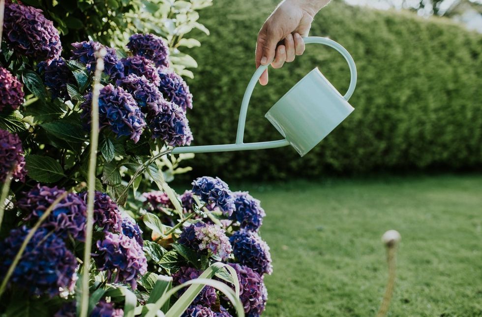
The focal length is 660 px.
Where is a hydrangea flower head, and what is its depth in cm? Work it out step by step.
Position in the image: (60, 213)
Endpoints: (25, 195), (85, 225)
Size in the image = sqrt((85 - 25)^2 + (225 - 195)^2) = 67 px
Actual size: about 10.9 cm
Depth = focal length * actual size / size in the image = 660 * 10.9 / 67 = 107.4 cm
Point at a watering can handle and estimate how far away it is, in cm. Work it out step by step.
Position in the image: (264, 67)
Endpoints: (239, 112), (347, 52)
Size in the image = sqrt((347 - 239)^2 + (112 - 52)^2) = 124 px
Actual size: about 24.1 cm
Depth = focal length * actual size / size in the image = 660 * 24.1 / 124 = 128.3 cm
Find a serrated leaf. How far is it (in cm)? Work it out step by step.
Position in the image: (43, 169)
Endpoints: (25, 161), (64, 176)
Size in the image = sqrt((64 - 25)^2 + (176 - 161)^2) = 42 px
Actual size: about 7.7 cm
Depth = focal length * actual size / size in the image = 660 * 7.7 / 42 = 121.0 cm
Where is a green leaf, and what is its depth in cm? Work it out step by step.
Position in the image: (66, 131)
Endpoints: (40, 124), (86, 138)
Size in the image = sqrt((86 - 40)^2 + (138 - 124)^2) = 48 px
Actual size: about 8.9 cm
Depth = focal length * actual size / size in the image = 660 * 8.9 / 48 = 122.4 cm
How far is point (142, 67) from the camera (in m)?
1.321
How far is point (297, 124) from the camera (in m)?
1.279
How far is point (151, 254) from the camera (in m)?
1.319
